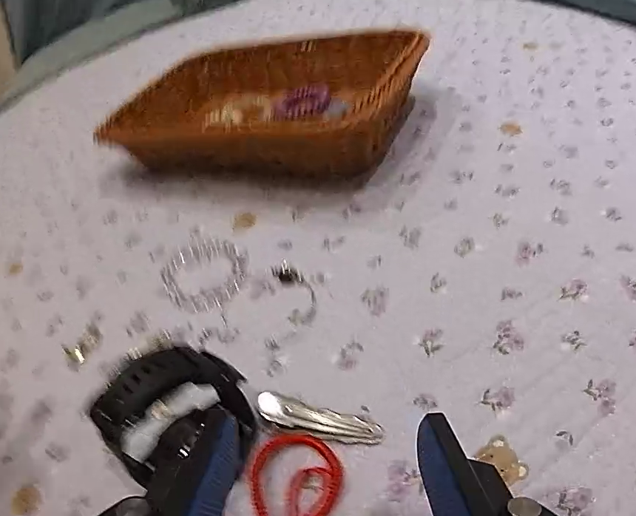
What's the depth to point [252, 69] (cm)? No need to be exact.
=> 47 centimeters
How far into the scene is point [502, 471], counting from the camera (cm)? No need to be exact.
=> 15 centimeters
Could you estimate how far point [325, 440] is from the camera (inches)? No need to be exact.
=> 7 inches
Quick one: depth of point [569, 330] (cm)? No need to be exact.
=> 19 centimeters
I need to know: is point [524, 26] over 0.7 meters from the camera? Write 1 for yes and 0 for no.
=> 0
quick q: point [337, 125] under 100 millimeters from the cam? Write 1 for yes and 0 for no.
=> 0
